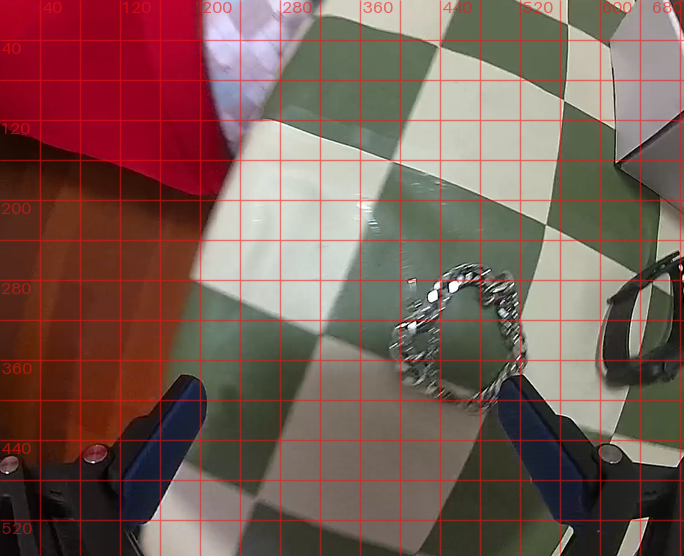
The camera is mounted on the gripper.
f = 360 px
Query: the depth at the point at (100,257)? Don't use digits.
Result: Sixty-one centimetres.
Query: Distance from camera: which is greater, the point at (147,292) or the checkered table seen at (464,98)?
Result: The point at (147,292).
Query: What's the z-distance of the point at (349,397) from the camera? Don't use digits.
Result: Thirteen centimetres.
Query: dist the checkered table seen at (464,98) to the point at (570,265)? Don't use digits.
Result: Nine centimetres.
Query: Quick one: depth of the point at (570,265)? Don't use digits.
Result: Fourteen centimetres.
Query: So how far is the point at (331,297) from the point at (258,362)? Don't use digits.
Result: Four centimetres.
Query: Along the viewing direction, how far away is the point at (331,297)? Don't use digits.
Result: Fourteen centimetres.
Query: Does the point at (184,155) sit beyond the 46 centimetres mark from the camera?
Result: No.
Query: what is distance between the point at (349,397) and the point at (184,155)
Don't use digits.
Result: Twenty-nine centimetres.
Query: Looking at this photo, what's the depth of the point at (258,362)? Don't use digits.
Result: Fourteen centimetres.
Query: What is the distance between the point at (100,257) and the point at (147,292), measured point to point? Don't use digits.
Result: Fifteen centimetres.
